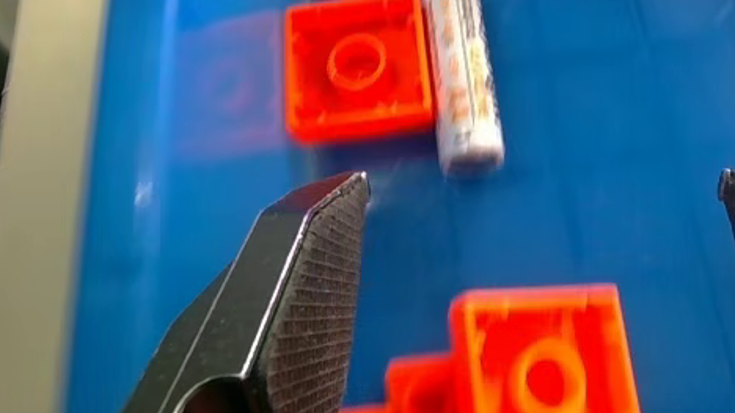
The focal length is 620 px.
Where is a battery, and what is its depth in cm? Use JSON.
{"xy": [470, 134], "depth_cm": 13.5}
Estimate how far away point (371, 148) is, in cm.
15.0
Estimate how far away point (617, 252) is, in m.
0.14
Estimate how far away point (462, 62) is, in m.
0.14
